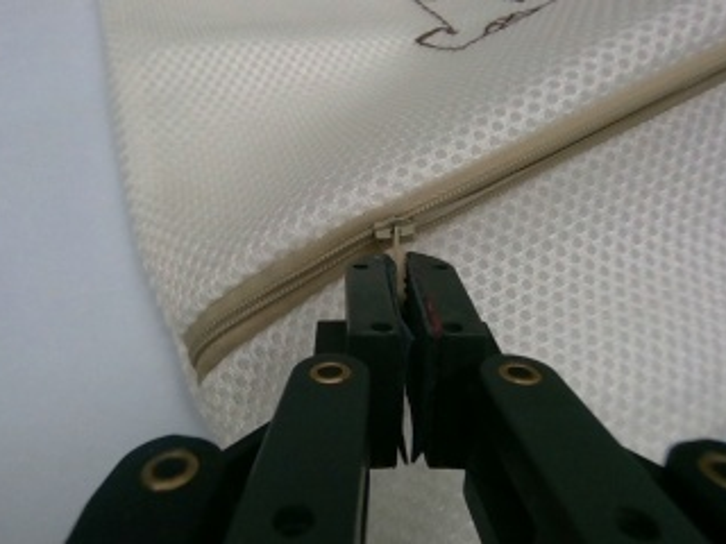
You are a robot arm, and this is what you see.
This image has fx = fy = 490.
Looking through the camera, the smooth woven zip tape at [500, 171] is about 12 centimeters away.
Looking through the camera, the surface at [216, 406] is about 10 centimeters away.
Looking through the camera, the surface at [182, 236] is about 14 centimeters away.
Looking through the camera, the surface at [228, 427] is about 10 centimeters away.
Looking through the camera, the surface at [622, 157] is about 13 centimeters away.
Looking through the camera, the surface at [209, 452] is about 6 centimeters away.
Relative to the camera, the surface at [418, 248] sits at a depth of 12 centimeters.
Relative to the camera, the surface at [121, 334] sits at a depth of 14 centimeters.
